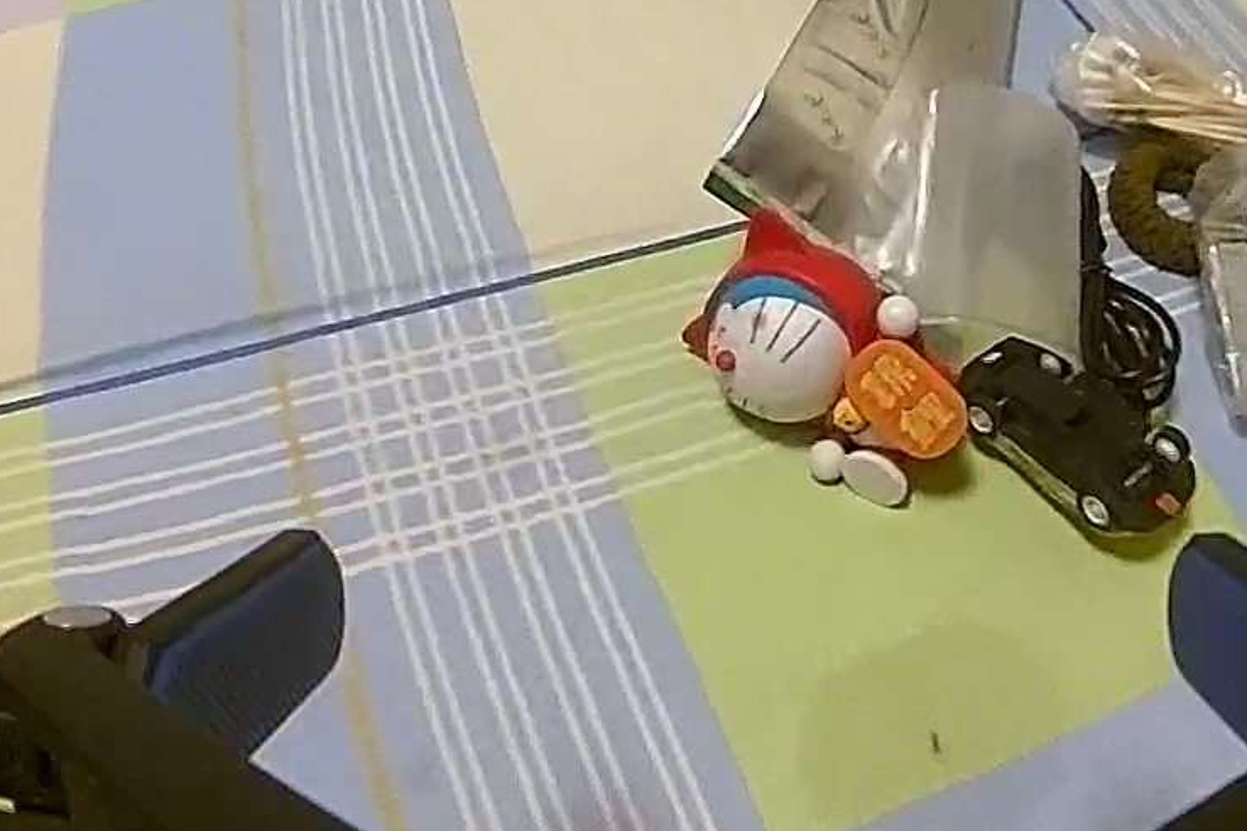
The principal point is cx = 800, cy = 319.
- in camera coordinates (x right, y down, z forward), what is the position of the black toy car? use centimeters.
= (7.2, 4.6, 30.7)
